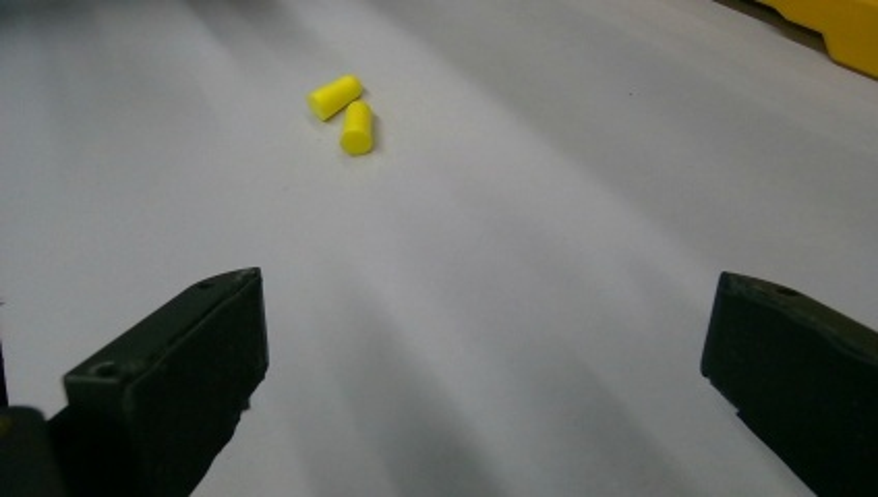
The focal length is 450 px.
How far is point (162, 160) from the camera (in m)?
0.199
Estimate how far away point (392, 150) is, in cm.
18.4
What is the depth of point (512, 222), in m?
0.157
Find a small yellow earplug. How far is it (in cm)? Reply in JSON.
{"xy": [336, 94], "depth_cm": 19.6}
